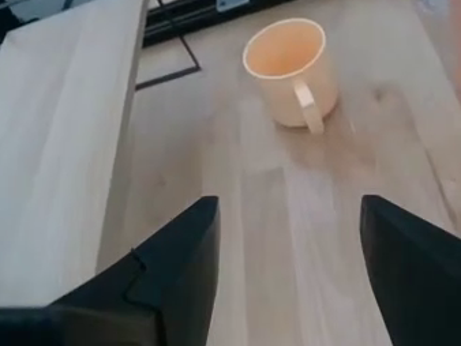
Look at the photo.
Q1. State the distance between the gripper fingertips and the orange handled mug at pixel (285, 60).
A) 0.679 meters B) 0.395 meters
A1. B)

